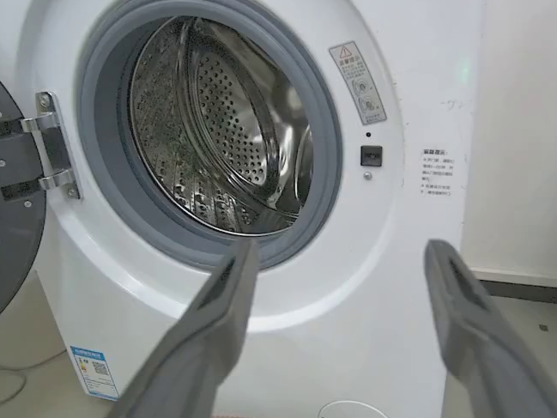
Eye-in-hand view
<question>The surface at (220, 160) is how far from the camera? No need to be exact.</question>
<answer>95 centimetres.</answer>
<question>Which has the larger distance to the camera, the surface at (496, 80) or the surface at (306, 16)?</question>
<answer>The surface at (496, 80).</answer>
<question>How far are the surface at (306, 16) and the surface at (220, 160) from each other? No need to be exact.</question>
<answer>57 centimetres.</answer>
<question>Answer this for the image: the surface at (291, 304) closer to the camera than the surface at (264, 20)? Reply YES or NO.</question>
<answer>NO.</answer>
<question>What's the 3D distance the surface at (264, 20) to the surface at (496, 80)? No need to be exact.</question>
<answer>57 centimetres.</answer>
